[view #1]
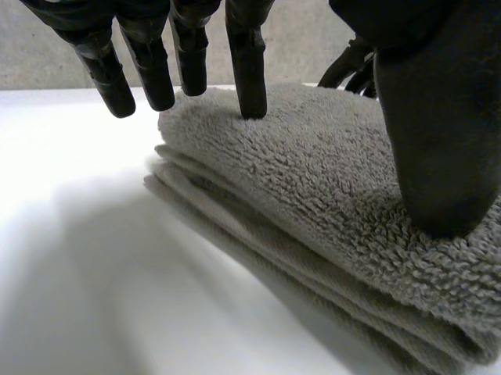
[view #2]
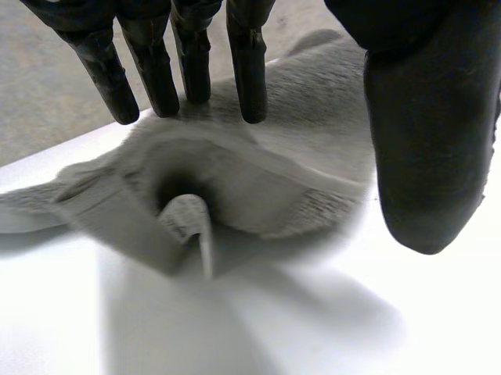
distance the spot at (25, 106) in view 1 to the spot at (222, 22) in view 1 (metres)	0.44
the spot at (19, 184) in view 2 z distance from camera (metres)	0.46
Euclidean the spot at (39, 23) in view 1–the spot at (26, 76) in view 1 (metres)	0.09
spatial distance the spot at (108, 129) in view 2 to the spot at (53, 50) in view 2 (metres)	0.15
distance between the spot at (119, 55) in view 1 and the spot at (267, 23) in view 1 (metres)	0.36
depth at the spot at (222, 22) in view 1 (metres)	0.68
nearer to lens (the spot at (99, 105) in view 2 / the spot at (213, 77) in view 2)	spot at (99, 105) in view 2
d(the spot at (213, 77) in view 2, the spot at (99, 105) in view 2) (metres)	0.25
